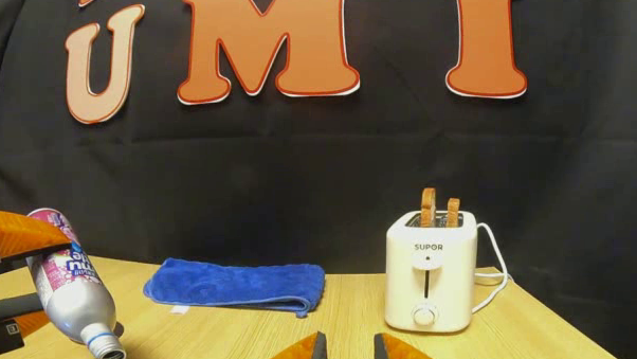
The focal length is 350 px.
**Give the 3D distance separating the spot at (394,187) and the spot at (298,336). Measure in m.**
0.339

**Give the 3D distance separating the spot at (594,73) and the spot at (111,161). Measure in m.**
1.065

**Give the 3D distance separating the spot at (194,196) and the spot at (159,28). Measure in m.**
0.438

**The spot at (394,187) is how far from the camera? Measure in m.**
0.610

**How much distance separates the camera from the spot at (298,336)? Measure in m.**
0.439

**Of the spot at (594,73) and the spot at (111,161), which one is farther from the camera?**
spot at (111,161)

